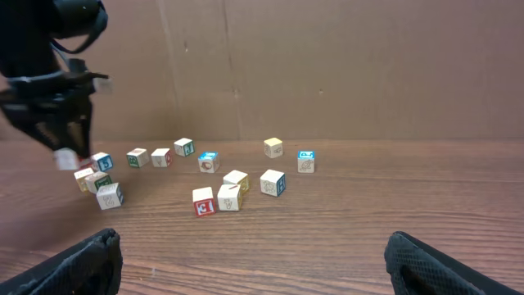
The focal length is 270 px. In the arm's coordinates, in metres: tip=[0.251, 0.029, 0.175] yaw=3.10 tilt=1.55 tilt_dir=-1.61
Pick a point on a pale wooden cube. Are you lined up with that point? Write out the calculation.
Pale wooden cube: pixel (230, 196)
Going straight down, the gripper lands: below the picture
Offset right in the picture ~ -0.058 m
Offset up in the picture ~ 0.254 m
Picture right, in the arm's axes = (cos(yaw), sin(yaw)) = (cos(3.10), sin(3.10)) = (-0.999, 0.042)
Picture up, in the arm's axes = (-sin(yaw), cos(yaw)) = (-0.042, -0.999)
Move = offset right * picture right + offset up * picture up = -0.058 * (-0.999, 0.042) + 0.254 * (-0.042, -0.999) = (0.047, -0.256) m
Target = tip + move = (0.251, 0.029) + (0.047, -0.256) = (0.298, -0.227) m
Length of the move = sqrt(0.047**2 + (-0.256)**2) = 0.260 m
Lined up (within 0.02 m)? 0.260 >= 0.02, so no
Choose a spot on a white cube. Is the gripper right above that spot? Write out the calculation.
White cube: pixel (273, 177)
Going straight down, the gripper lands: below the picture
Offset right in the picture ~ 0.009 m
Offset up in the picture ~ 0.299 m
Picture right, in the arm's axes = (cos(yaw), sin(yaw)) = (cos(3.10), sin(3.10)) = (-0.999, 0.042)
Picture up, in the arm's axes = (-sin(yaw), cos(yaw)) = (-0.042, -0.999)
Move = offset right * picture right + offset up * picture up = 0.009 * (-0.999, 0.042) + 0.299 * (-0.042, -0.999) = (-0.022, -0.298) m
Target = tip + move = (0.251, 0.029) + (-0.022, -0.298) = (0.229, -0.269) m
Length of the move = sqrt((-0.022)**2 + (-0.298)**2) = 0.299 m
Lined up (within 0.02 m)? 0.299 >= 0.02, so no
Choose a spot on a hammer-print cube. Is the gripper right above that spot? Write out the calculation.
Hammer-print cube: pixel (202, 193)
Going straight down, the gripper lands: below the picture
Offset right in the picture ~ -0.101 m
Offset up in the picture ~ 0.261 m
Picture right, in the arm's axes = (cos(yaw), sin(yaw)) = (cos(3.10), sin(3.10)) = (-0.999, 0.042)
Picture up, in the arm's axes = (-sin(yaw), cos(yaw)) = (-0.042, -0.999)
Move = offset right * picture right + offset up * picture up = -0.101 * (-0.999, 0.042) + 0.261 * (-0.042, -0.999) = (0.090, -0.265) m
Target = tip + move = (0.251, 0.029) + (0.090, -0.265) = (0.341, -0.236) m
Length of the move = sqrt(0.090**2 + (-0.265)**2) = 0.280 m
Lined up (within 0.02 m)? 0.280 >= 0.02, so no
